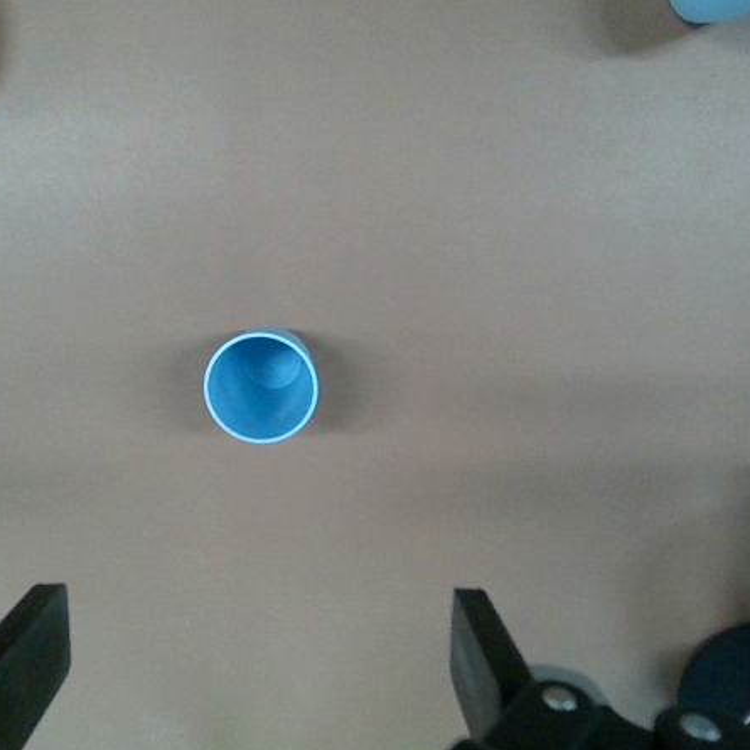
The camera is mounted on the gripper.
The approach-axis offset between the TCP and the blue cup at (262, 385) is 15.6 in.
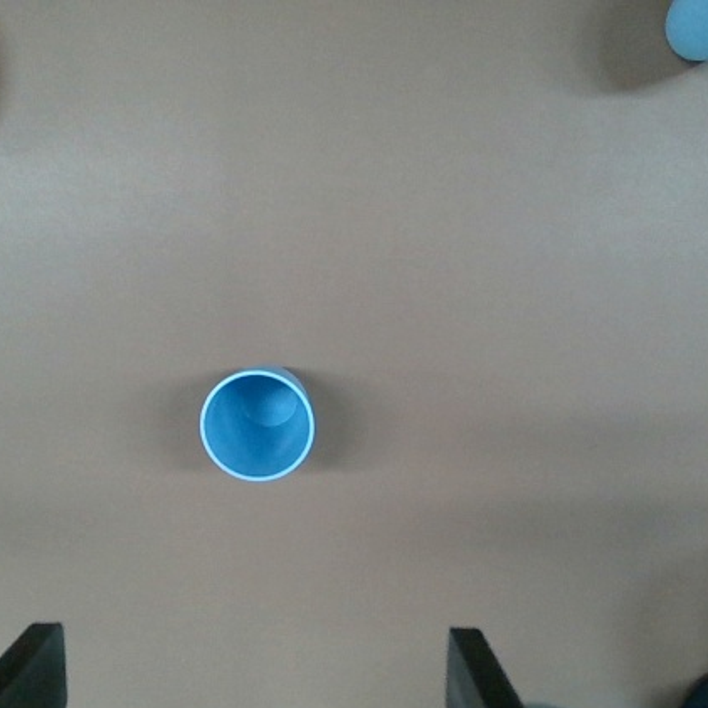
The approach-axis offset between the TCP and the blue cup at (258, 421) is 15.6 in.
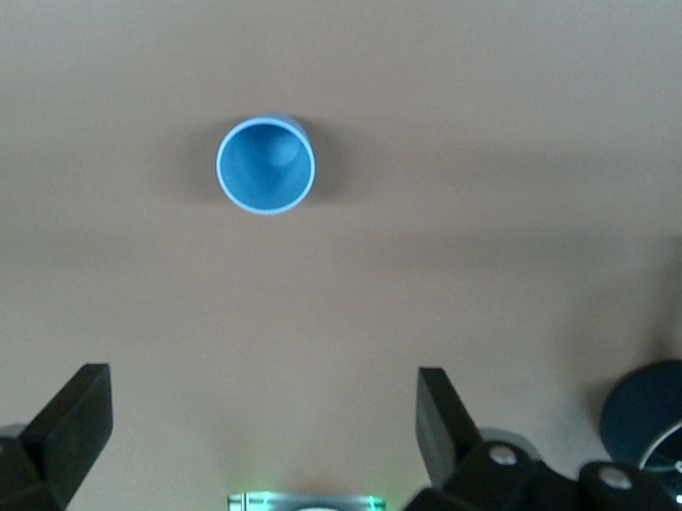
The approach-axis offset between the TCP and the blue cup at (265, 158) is 14.4 in.
